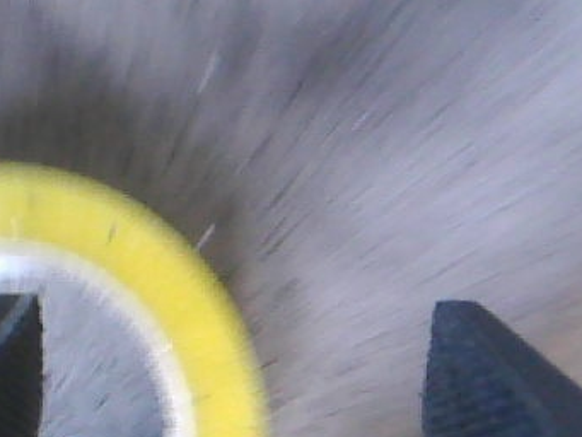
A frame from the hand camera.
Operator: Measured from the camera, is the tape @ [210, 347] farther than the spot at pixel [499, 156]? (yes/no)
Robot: No
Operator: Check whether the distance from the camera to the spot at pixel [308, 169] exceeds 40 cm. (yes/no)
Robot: No
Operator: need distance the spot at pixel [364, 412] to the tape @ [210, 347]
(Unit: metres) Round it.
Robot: 0.06
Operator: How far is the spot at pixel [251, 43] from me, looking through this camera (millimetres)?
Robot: 233
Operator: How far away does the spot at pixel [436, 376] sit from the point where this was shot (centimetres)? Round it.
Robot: 12
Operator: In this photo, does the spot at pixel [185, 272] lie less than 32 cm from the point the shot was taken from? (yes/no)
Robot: Yes
